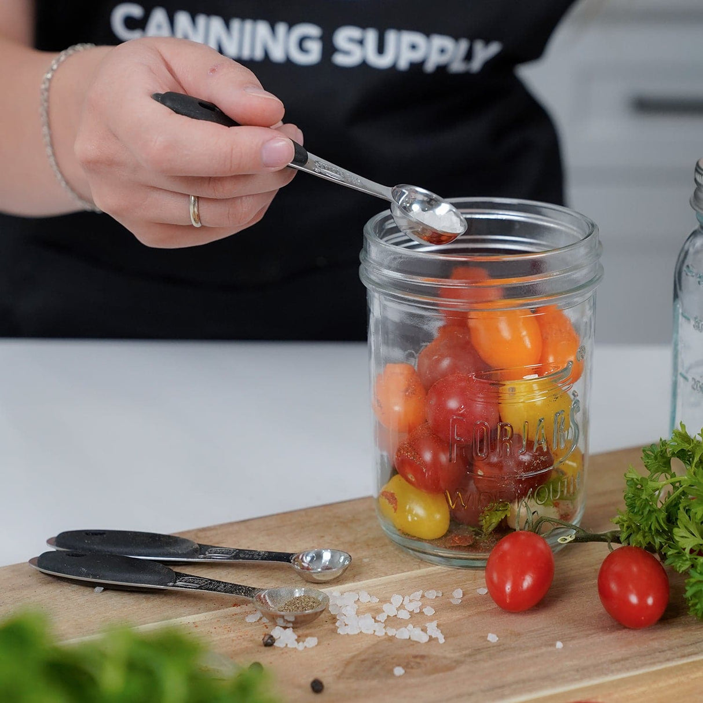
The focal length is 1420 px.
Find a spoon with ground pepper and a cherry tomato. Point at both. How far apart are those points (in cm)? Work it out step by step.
Spoon with ground pepper: at (168, 578), depth ≈ 48.6 cm
Cherry tomato: at (633, 587), depth ≈ 46.6 cm
Gap across the image ≈ 15.5 cm
Depth gap = 48.6 - 46.6 = 2.0 cm
Straight-line distance = sqrt(gap across the image^2 + depth gap^2) = sqrt(15.5^2 + 2.0^2) = 15.6 cm
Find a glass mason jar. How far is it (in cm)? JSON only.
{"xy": [482, 375], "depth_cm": 49.3}
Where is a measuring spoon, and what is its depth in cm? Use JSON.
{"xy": [401, 197], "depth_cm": 51.6}
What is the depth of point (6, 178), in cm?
61.5
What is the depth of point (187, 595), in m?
0.49
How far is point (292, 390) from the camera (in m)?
0.66
